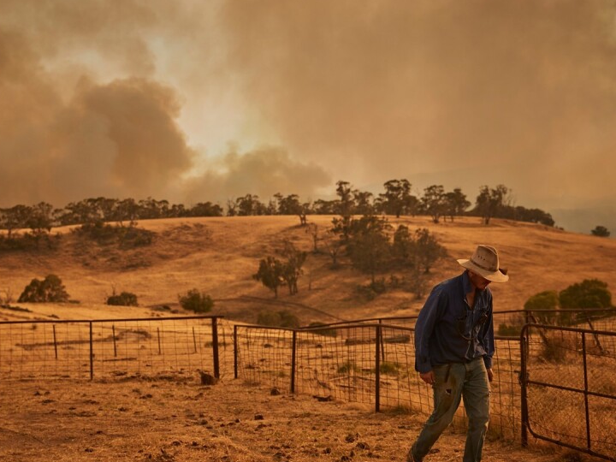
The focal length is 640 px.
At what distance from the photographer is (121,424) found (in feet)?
32.5

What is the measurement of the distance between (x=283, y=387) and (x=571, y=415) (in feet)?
19.5

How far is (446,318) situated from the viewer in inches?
258

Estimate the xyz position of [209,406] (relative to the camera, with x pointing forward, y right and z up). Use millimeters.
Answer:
(11288, -1775, -3162)

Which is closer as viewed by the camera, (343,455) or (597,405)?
(343,455)

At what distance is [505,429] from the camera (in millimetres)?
9050

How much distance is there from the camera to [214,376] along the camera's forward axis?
14.0 m

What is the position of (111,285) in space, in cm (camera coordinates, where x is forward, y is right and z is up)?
(7159, -2256, -627)

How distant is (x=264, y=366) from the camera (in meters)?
17.0

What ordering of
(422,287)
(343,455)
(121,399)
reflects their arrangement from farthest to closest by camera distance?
(422,287)
(121,399)
(343,455)

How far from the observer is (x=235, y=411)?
10.9m

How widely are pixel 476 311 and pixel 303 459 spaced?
114 inches

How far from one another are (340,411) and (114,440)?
12.5ft

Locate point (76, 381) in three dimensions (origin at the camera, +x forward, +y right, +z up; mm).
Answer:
(14462, -5424, -3531)

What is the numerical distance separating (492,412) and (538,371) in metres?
5.27

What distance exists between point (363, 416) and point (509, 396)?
3.10 meters

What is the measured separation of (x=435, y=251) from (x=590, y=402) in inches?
2581

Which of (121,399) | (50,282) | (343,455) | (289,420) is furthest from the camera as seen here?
(50,282)

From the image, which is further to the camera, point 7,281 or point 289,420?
point 7,281

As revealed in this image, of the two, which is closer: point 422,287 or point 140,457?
point 140,457

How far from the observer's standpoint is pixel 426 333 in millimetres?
6494

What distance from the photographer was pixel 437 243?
7978 cm

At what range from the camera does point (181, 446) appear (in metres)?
8.41
